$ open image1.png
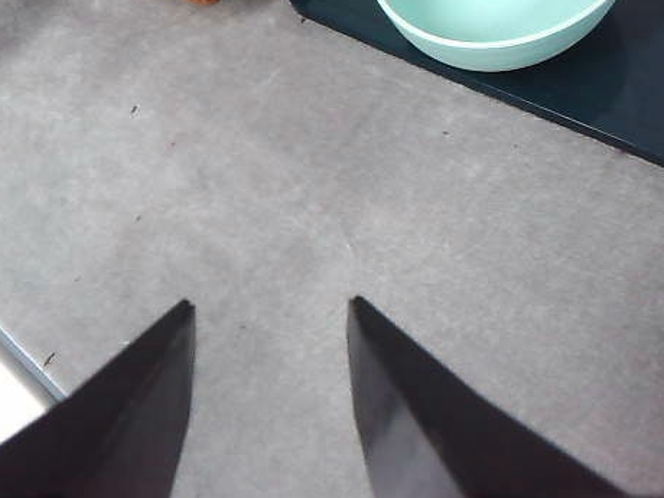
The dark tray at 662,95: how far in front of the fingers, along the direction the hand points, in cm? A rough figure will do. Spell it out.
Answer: Nineteen centimetres.
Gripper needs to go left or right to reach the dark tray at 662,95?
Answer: Right.
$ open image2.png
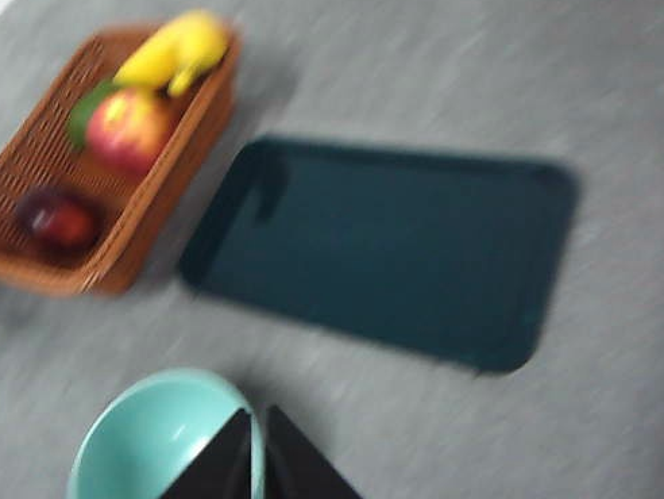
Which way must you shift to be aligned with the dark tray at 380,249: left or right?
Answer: Right.
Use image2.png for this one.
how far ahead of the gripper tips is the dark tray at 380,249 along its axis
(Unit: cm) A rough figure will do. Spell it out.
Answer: Thirty-one centimetres.
